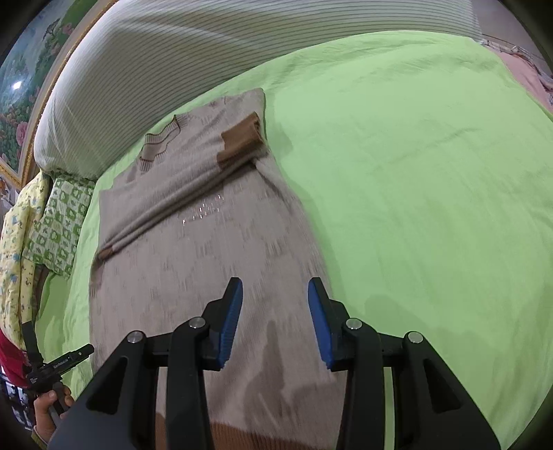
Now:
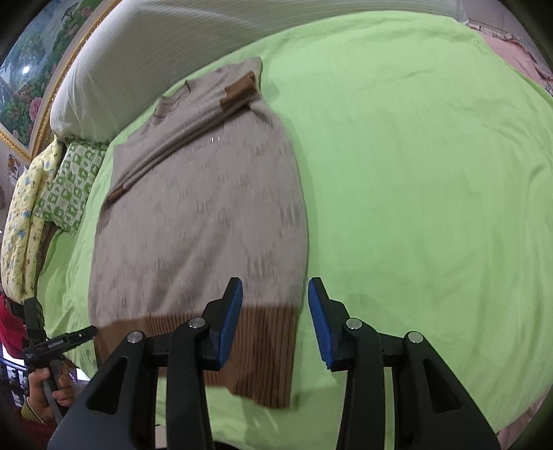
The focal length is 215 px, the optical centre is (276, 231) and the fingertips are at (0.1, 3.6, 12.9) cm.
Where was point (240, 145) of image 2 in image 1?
[246, 226]
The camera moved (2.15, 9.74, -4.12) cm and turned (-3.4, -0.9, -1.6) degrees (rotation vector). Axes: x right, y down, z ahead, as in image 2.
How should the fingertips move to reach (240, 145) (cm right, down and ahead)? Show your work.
Same point in image 1: (246, 226)
Lens distortion: too large to triangulate
Depth by eye ≈ 26.6 cm
Right of the camera ≈ -4.8 cm
Down from the camera ≈ -11.3 cm
Offset = (right, down, depth) − fingertips = (-4.8, -11.3, 26.6) − (0.1, 3.6, 12.9) = (-4.9, -14.9, 13.7) cm
Is that point where the fingertips would close? no
